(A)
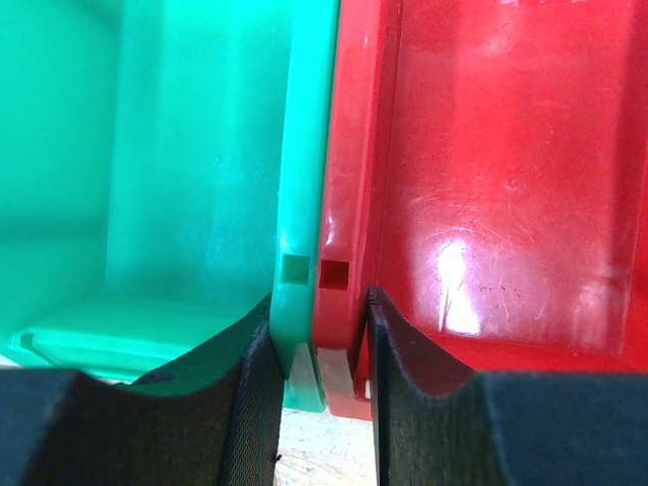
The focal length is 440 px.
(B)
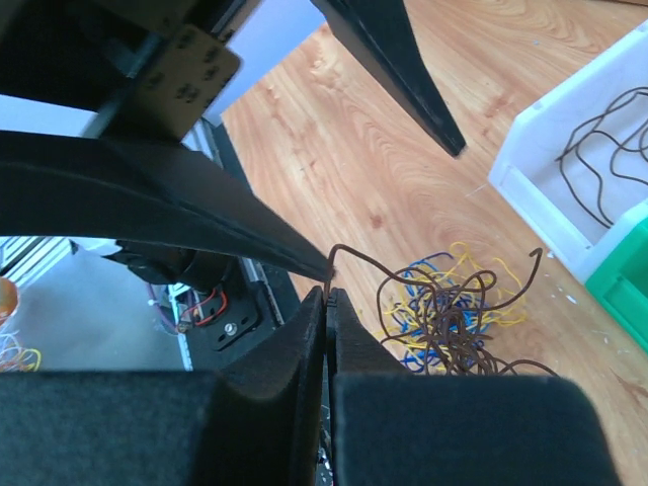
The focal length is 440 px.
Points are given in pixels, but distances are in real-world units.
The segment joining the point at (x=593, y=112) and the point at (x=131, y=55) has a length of thirty-five centimetres.
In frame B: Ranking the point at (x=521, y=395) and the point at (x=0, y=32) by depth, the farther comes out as the point at (x=0, y=32).
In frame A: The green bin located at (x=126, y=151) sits twenty centimetres from the camera.
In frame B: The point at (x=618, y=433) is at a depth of twenty-nine centimetres.
